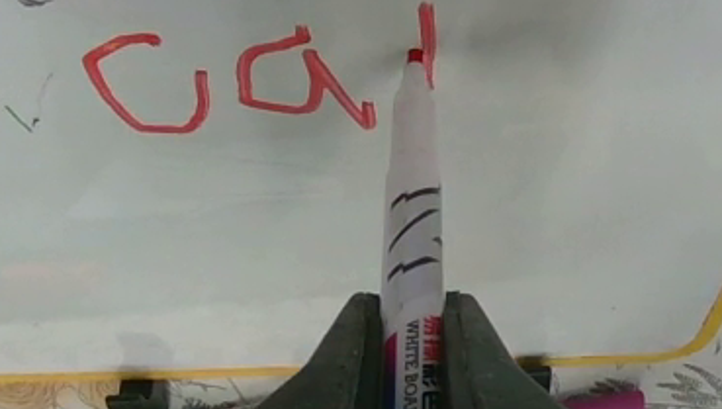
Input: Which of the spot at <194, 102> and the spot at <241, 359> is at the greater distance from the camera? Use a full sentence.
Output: When the spot at <194, 102> and the spot at <241, 359> are compared by camera distance, the farther is the spot at <241, 359>.
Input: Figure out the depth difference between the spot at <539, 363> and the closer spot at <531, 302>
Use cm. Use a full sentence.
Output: The distance from the camera to the spot at <539, 363> exceeds that to the spot at <531, 302> by 4.4 centimeters.
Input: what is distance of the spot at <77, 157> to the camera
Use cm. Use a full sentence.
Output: The picture puts the spot at <77, 157> at a depth of 20.8 centimeters.
